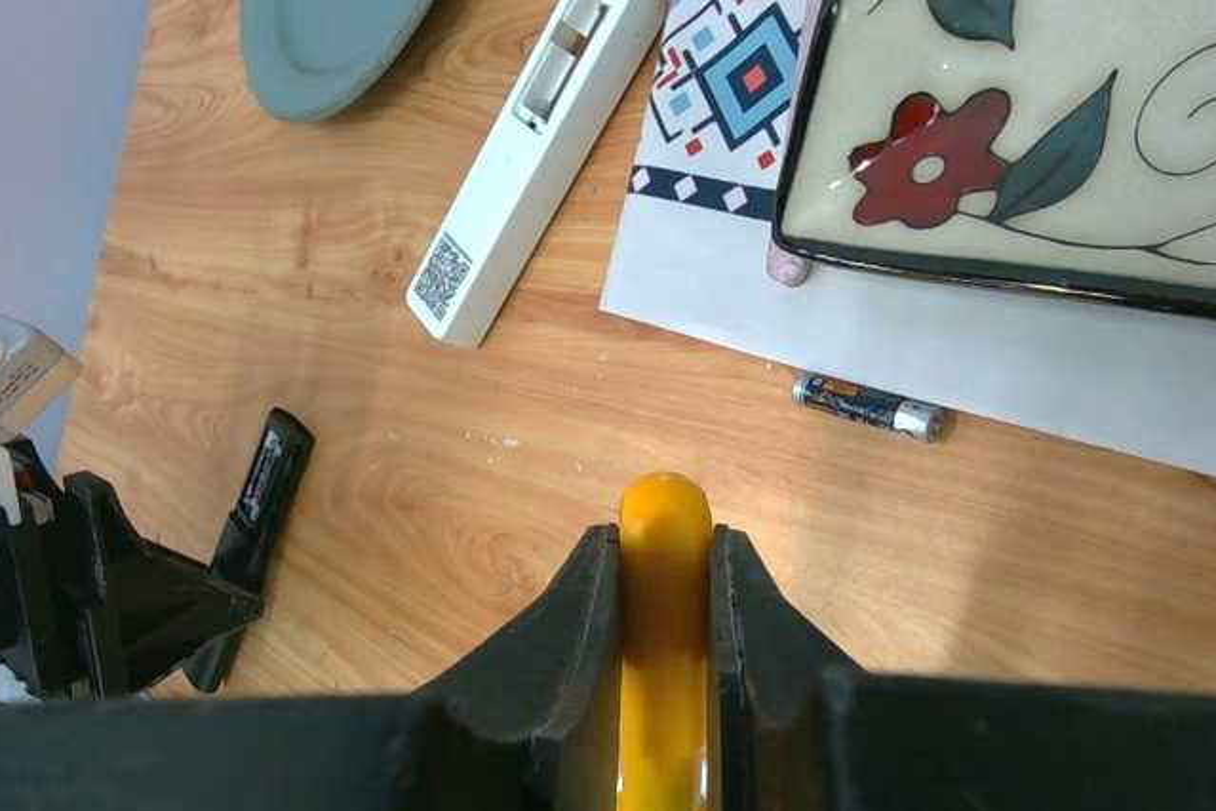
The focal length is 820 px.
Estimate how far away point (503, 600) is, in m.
0.310
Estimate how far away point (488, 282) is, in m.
0.313
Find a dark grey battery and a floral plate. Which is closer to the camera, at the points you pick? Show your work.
Dark grey battery: pixel (874, 408), depth ≈ 22.0 cm
Floral plate: pixel (1171, 157), depth ≈ 17.5 cm
Depths: 17.5 < 22.0
Closer to the camera: floral plate
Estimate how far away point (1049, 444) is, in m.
0.198
